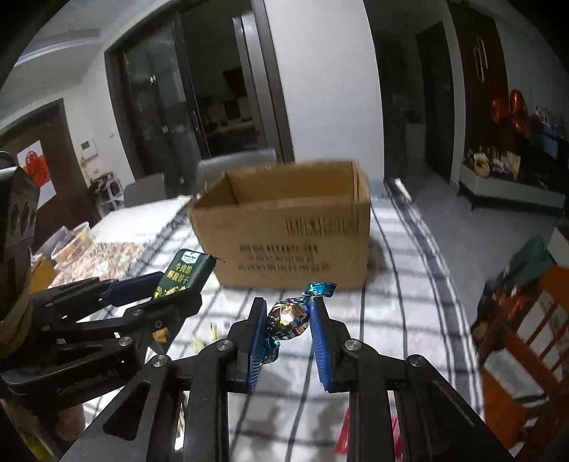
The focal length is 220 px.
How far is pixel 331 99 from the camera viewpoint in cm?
108.7

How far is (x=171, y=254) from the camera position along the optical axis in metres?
0.476

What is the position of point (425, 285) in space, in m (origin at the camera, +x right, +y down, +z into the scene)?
(0.211, 0.062, 0.286)

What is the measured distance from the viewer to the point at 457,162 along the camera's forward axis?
1806 mm

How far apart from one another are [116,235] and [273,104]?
118.9cm

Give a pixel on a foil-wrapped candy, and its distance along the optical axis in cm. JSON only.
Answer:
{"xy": [289, 317], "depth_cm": 11.1}

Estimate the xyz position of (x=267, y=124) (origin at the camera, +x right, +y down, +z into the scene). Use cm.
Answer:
(-14.9, -87.3, 141.0)

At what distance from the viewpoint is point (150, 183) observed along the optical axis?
33.62 inches

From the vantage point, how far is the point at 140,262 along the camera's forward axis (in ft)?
1.567

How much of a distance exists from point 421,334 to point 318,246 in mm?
180

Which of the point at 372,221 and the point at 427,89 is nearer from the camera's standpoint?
the point at 372,221

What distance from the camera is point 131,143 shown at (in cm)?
154.3

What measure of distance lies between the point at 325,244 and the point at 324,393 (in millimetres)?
175

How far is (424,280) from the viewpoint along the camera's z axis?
29.4 centimetres

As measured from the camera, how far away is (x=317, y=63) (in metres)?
0.951

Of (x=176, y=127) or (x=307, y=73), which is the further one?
(x=176, y=127)

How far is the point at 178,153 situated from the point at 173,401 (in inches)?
78.41

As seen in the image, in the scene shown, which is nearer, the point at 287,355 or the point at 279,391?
the point at 279,391
